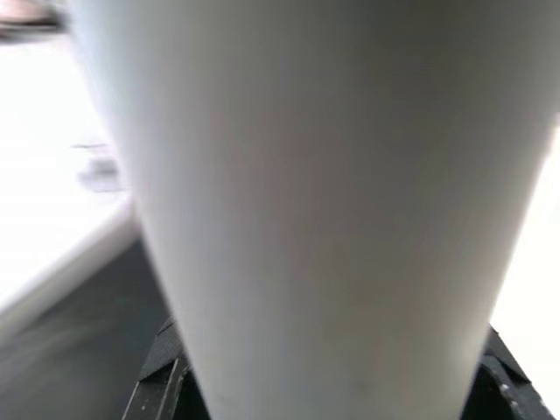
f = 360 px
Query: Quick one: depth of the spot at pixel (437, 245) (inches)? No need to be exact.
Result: Around 2 inches.
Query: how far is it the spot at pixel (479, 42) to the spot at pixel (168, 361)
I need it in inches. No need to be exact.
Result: The distance is about 3 inches.
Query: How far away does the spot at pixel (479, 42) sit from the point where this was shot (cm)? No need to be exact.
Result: Somewhere near 4 centimetres.
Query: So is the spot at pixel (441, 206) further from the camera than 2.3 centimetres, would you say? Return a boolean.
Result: True
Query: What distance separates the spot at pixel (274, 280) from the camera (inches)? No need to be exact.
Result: Maybe 2 inches.
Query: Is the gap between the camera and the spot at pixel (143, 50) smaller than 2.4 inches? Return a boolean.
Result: True
